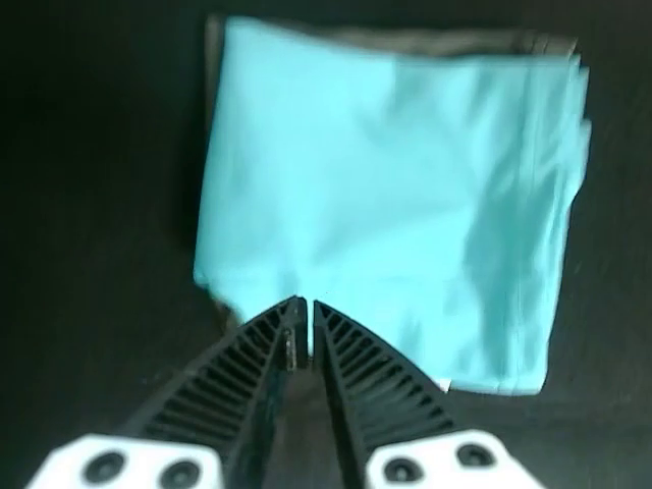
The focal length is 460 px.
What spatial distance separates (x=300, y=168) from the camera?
0.733ft

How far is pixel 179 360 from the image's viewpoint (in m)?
0.230

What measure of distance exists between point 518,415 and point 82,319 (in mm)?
236

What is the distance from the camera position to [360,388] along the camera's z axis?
0.314ft

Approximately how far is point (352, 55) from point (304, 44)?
2.5 cm

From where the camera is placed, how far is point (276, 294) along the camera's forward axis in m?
0.216

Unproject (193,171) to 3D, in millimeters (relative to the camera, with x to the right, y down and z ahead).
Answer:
(-72, -37, 234)

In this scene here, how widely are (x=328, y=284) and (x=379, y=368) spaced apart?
122 mm

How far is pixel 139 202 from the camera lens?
22.9cm

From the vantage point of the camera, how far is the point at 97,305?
224 mm

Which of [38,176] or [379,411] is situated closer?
[379,411]

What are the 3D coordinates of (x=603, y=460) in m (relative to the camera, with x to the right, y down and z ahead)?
(0.158, 0.127, 0.269)

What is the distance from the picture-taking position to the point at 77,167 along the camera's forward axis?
22.4 centimetres

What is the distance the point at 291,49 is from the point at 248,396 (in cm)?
18.1

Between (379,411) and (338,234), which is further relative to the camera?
(338,234)

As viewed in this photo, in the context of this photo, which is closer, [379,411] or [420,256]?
[379,411]

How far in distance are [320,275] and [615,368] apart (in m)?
0.189

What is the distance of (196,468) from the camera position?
0.074 metres

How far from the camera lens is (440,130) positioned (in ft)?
0.775

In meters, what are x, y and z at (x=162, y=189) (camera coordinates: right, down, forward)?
(-0.086, -0.028, 0.231)

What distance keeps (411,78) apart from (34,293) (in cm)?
21.3
